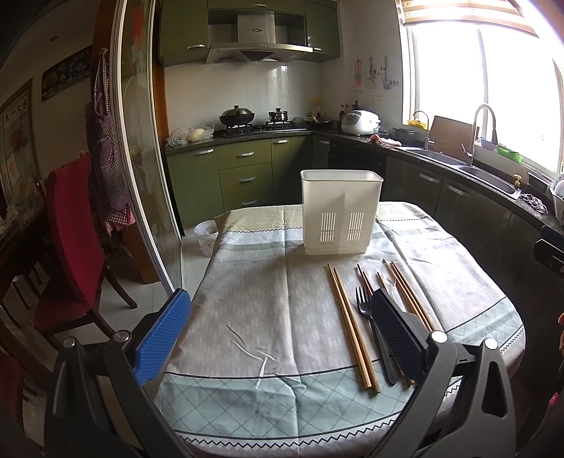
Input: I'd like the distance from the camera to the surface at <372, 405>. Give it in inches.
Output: Somewhere near 6.9 inches.
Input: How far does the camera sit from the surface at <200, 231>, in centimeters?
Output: 159.9 centimeters or so.
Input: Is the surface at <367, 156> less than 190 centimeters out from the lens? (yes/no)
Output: Yes
